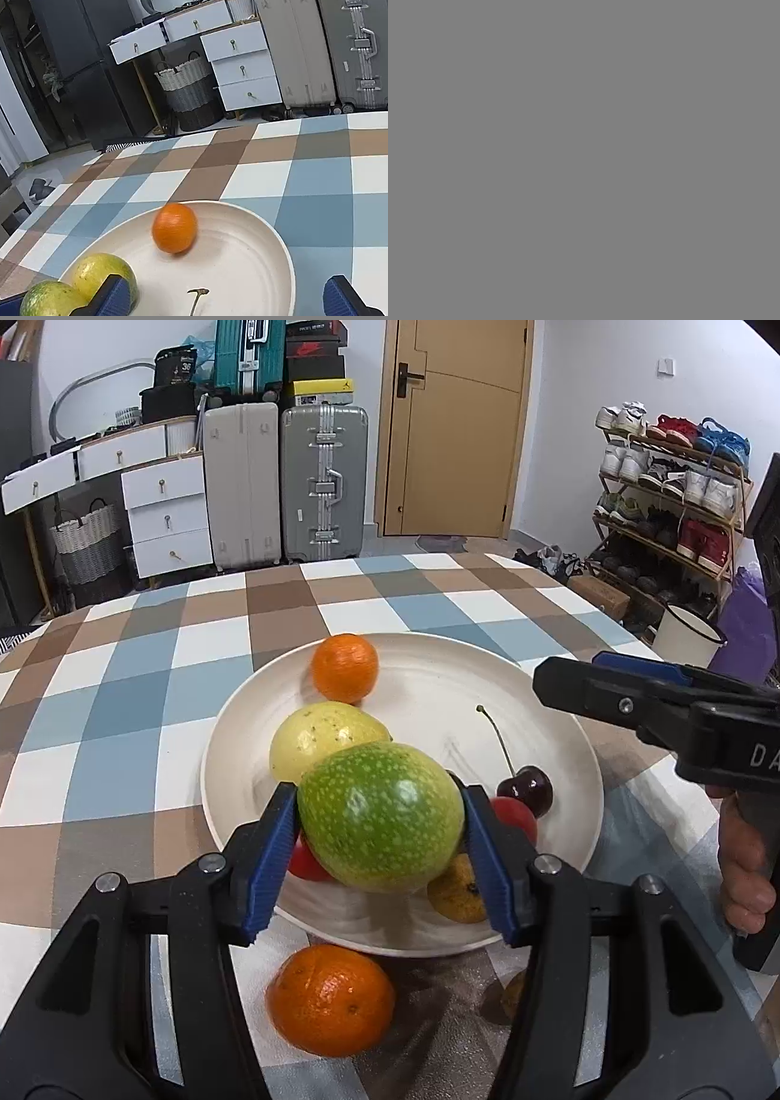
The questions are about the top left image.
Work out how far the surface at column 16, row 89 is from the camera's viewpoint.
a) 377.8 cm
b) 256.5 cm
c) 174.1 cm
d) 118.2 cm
b) 256.5 cm
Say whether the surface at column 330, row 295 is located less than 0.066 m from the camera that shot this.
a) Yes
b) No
b) No
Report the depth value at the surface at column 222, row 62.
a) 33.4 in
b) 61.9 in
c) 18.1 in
b) 61.9 in
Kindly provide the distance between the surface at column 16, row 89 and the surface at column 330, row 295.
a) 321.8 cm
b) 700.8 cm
a) 321.8 cm
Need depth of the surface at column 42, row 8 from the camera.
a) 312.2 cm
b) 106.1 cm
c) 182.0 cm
c) 182.0 cm
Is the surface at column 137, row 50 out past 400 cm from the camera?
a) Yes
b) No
b) No
